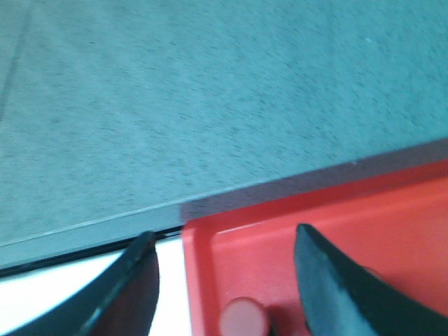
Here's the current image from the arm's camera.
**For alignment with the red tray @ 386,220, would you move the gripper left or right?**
right

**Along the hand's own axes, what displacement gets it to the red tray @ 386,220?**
15.6cm to the right, 10.3cm down and 20.0cm forward

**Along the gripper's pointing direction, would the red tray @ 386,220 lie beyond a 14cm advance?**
yes

